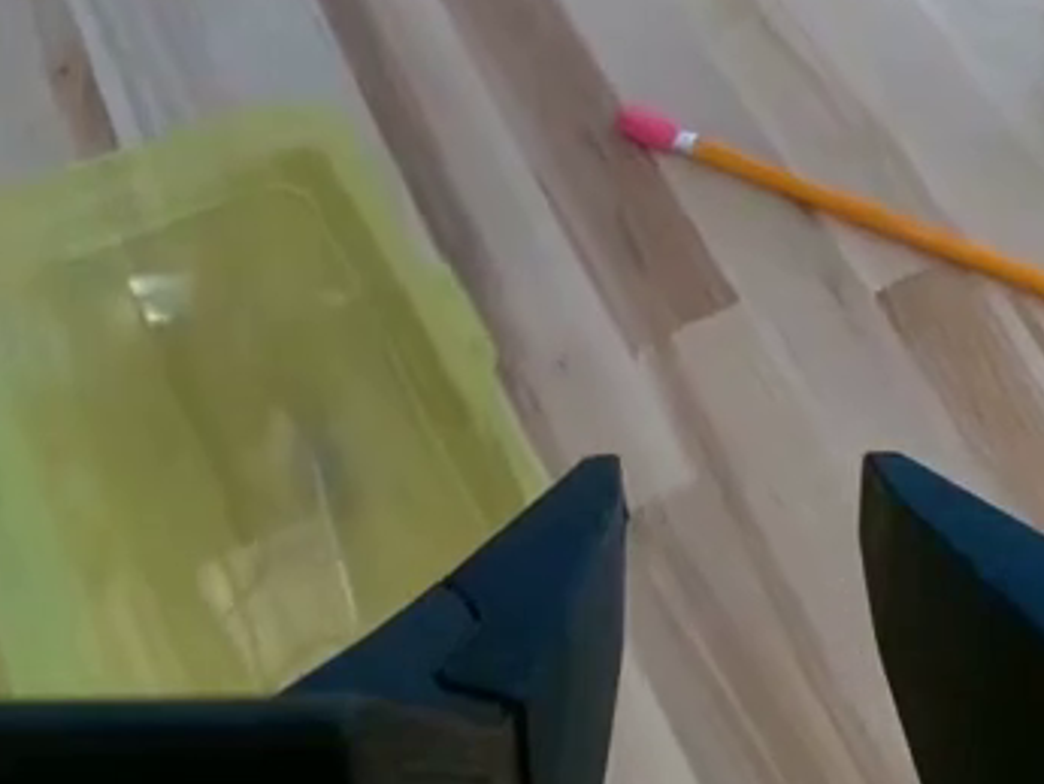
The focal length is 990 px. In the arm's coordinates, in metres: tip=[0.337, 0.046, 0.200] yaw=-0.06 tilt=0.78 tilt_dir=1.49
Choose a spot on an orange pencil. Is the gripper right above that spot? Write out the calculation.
Orange pencil: pixel (870, 219)
Where the gripper would land: (691, 669)
Offset right in the picture ≈ 0.068 m
Offset up in the picture ≈ 0.160 m
Picture right, in the arm's axes = (cos(yaw), sin(yaw)) = (cos(-0.06), sin(-0.06)) = (0.998, -0.060)
Picture up, in the arm's axes = (-sin(yaw), cos(yaw)) = (0.060, 0.998)
Move = offset right · picture right + offset up · picture up = 0.068 · (0.998, -0.060) + 0.160 · (0.060, 0.998) = (0.077, 0.156) m
New position = tip + move = (0.337, 0.046) + (0.077, 0.156) = (0.414, 0.202) m
Distance to move = √(0.077² + 0.156²) = 0.174 m
Lined up (within 0.02 m)? 0.174 ≥ 0.02, so no
